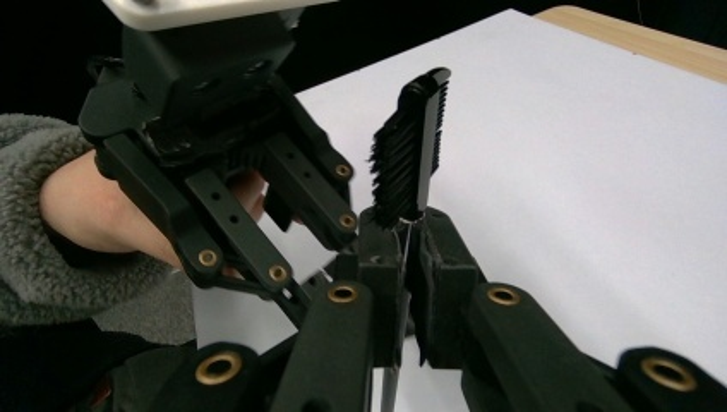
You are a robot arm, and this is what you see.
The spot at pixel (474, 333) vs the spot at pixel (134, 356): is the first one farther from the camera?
no
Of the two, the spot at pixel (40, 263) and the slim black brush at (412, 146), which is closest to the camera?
slim black brush at (412, 146)
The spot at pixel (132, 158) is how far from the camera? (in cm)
12.2
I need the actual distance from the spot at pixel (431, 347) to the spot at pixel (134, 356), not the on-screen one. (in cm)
43.8
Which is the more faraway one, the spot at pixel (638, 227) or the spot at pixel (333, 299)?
spot at pixel (638, 227)
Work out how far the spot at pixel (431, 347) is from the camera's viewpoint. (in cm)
7.8
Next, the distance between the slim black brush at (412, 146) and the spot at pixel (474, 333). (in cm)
4.0
